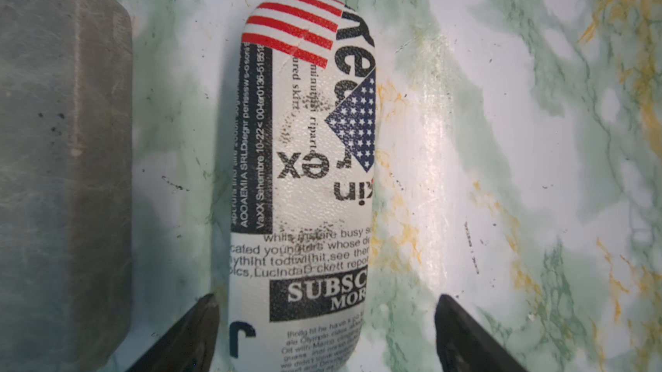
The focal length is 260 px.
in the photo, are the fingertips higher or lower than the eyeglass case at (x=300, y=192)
Lower.
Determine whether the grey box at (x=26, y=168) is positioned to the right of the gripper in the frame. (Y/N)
N
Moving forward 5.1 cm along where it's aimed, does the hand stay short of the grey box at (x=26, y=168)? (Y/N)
N
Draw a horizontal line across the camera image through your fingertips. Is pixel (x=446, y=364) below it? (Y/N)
Y.
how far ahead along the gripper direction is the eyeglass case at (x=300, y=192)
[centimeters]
2.5 cm.
